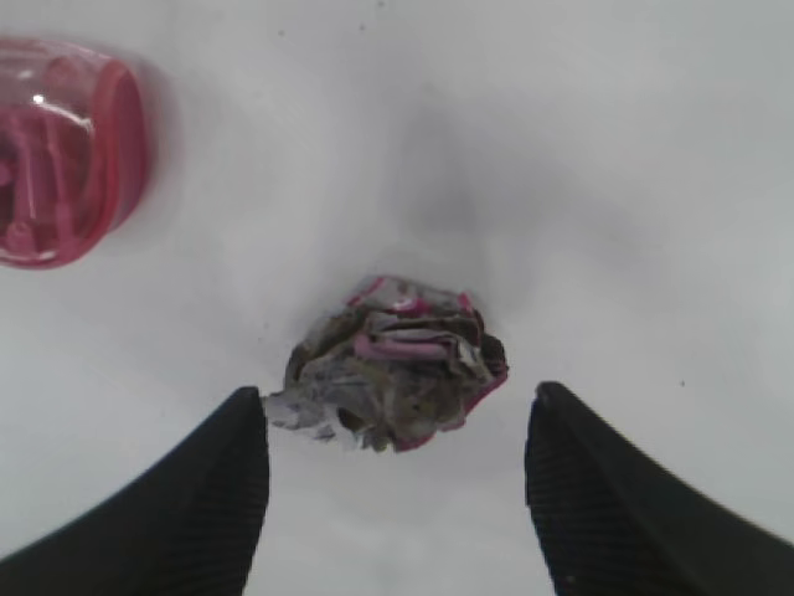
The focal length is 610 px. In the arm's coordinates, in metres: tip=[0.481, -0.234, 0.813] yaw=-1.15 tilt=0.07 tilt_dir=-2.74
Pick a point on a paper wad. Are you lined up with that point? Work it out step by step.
Paper wad: pixel (388, 361)
Going straight down, the gripper lands at: (393, 401)
Offset right in the picture ≈ -0.001 m
Offset up in the picture ≈ 0.005 m
Picture right, in the arm's axes = (cos(yaw), sin(yaw)) = (cos(-1.15), sin(-1.15)) = (0.408, -0.913)
Picture up, in the arm's axes = (-sin(yaw), cos(yaw)) = (0.913, 0.408)
Move = offset right × picture right + offset up × picture up = -0.001 × (0.408, -0.913) + 0.005 × (0.913, 0.408) = (0.004, 0.003) m
Goal = tip + move = (0.481, -0.234) + (0.004, 0.003) = (0.485, -0.231) m
Distance to move = √(0.004² + 0.003²) = 0.005 m
Lined up (within 0.02 m)? 0.005 < 0.02, so yes
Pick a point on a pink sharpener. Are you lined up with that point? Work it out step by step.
Pink sharpener: pixel (63, 150)
Going straight down, the gripper lands at: (393, 401)
Offset right in the picture ≈ -0.058 m
Offset up in the picture ≈ 0.047 m
Picture right, in the arm's axes = (cos(yaw), sin(yaw)) = (cos(-1.15), sin(-1.15)) = (0.408, -0.913)
Picture up, in the arm's axes = (-sin(yaw), cos(yaw)) = (0.913, 0.408)
Move = offset right × picture right + offset up × picture up = -0.058 × (0.408, -0.913) + 0.047 × (0.913, 0.408) = (0.019, 0.072) m
Goal = tip + move = (0.481, -0.234) + (0.019, 0.072) = (0.500, -0.162) m
Distance to move = √(0.019² + 0.072²) = 0.074 m
Lined up (within 0.02 m)? 0.074 ≥ 0.02, so no
